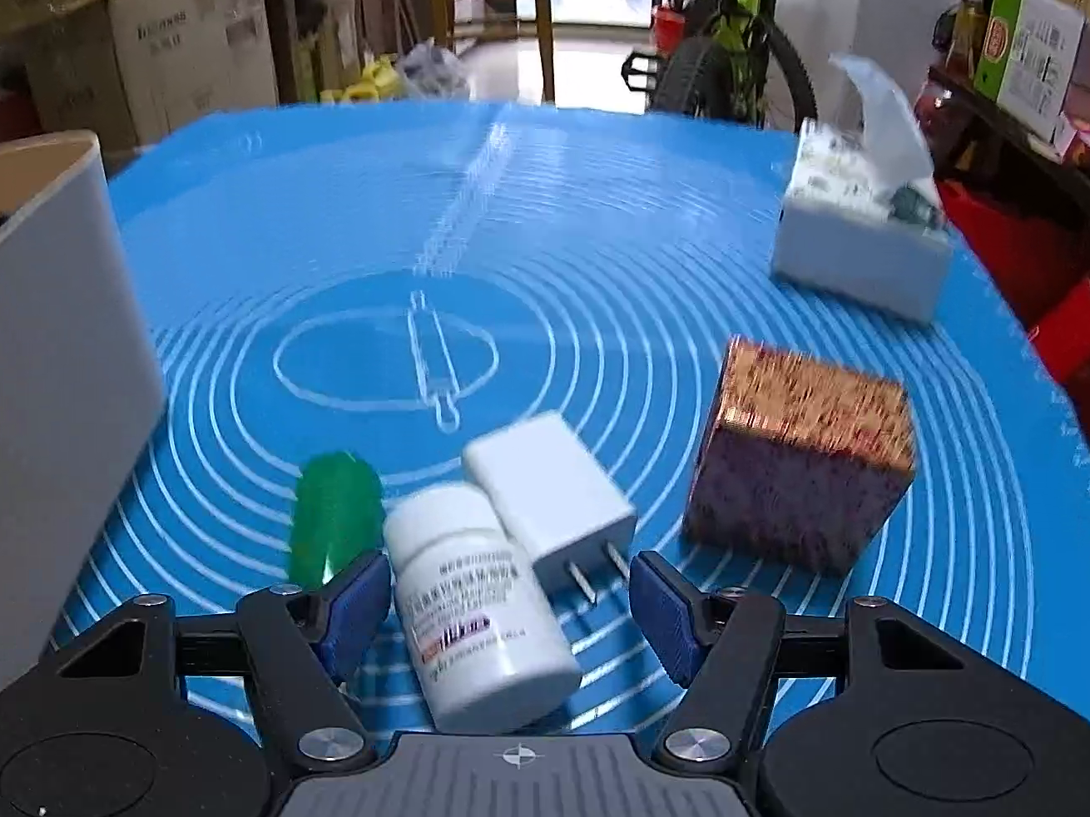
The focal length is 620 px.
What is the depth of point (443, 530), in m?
0.154
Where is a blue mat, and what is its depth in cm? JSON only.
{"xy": [606, 237], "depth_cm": 31.6}
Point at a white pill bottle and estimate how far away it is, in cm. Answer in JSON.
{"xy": [477, 607], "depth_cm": 13.7}
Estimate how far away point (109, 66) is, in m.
0.634
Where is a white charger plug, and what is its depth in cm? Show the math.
Location: (552, 495)
Endpoints: (507, 426), (602, 568)
Size in the image = √((602 − 507)² + (568 − 426)²) = 171 px
Actual size ≈ 5.2 cm
Depth = focal length × actual size / size in the image = 620 × 5.2 / 171 = 18.9 cm
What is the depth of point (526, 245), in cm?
31.0
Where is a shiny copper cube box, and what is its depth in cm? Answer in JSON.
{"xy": [801, 453], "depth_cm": 14.9}
